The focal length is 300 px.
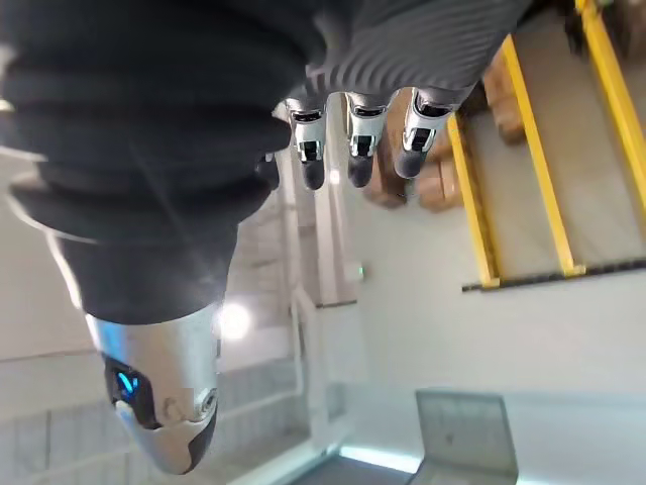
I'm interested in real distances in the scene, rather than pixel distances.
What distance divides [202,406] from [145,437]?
0.020 m

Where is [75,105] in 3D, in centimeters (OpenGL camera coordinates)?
(-3.3, 2.1, -4.3)

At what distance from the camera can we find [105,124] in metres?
0.044

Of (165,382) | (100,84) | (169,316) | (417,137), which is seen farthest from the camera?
(417,137)

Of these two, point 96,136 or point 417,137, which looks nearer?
point 96,136

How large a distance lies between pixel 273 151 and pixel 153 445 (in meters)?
0.103

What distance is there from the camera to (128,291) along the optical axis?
5.8cm

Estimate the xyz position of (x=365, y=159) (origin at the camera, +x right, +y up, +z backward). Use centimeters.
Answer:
(3.0, 5.6, -18.3)

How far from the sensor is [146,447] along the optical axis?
103 millimetres

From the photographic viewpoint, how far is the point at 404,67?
0.215ft

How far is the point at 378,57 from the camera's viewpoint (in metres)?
0.064

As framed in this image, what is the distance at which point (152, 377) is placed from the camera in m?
0.080

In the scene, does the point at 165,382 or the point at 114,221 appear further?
the point at 165,382

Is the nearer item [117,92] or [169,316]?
[117,92]

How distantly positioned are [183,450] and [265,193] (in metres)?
0.094

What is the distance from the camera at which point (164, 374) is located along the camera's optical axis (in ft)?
0.258

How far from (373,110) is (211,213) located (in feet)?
0.243

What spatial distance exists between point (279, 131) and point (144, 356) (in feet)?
0.186

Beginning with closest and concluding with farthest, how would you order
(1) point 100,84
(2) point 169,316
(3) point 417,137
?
(1) point 100,84 < (2) point 169,316 < (3) point 417,137

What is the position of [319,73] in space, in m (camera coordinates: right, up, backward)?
(0.001, 0.043, -0.073)

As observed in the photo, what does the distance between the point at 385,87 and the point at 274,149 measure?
0.114 ft

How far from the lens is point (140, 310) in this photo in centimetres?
6.0

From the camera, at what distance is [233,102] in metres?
0.051
